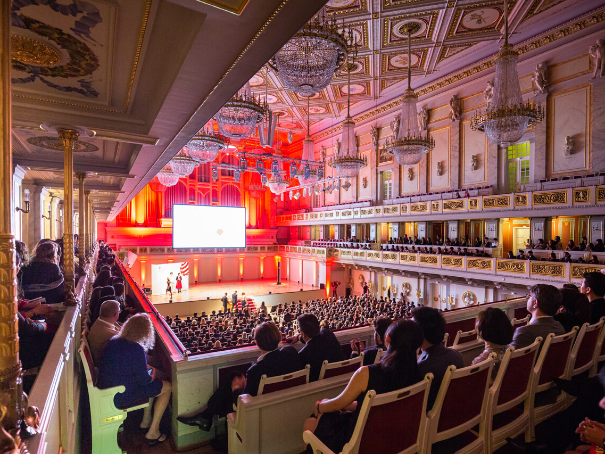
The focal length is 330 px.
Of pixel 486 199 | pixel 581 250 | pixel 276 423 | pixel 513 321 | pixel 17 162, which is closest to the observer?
pixel 276 423

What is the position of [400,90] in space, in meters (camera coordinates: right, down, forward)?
(5.24, -7.25, 17.36)

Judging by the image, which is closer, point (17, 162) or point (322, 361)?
point (322, 361)

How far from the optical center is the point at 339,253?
2042cm

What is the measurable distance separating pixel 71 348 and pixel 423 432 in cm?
262

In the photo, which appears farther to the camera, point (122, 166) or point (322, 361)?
point (122, 166)

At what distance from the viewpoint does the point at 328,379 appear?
2686mm

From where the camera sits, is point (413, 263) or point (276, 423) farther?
point (413, 263)

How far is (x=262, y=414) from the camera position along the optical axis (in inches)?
94.6

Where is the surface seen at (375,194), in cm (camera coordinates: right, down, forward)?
(456, -204, 2023)

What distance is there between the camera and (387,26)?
38.4 feet

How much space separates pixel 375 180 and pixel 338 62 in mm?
16339

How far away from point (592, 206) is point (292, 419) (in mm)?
11549

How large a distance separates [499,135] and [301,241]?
20.3m

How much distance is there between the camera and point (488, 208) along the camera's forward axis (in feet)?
41.6

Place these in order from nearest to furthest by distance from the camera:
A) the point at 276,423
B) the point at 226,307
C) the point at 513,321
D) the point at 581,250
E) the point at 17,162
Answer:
the point at 276,423
the point at 513,321
the point at 17,162
the point at 581,250
the point at 226,307

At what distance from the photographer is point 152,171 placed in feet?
21.4

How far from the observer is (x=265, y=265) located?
1100 inches

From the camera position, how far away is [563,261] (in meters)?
10.1

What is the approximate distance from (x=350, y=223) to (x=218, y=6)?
2112cm

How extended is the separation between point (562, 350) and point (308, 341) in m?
2.22

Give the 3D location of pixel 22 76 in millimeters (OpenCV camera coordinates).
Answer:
(-2430, -1299, 2802)

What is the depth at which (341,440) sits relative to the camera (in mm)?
2116
